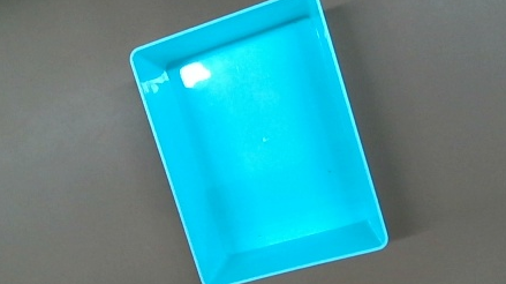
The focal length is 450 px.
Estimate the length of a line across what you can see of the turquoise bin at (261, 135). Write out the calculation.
Real span ≈ 32.1 cm
Opposite edges: (220, 18), (302, 268)
Span in the image = sqrt((302 - 220)^2 + (268 - 18)^2) = 263 px
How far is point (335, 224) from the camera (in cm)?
62.6
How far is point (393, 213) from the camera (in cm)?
61.9
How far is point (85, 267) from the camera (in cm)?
69.5
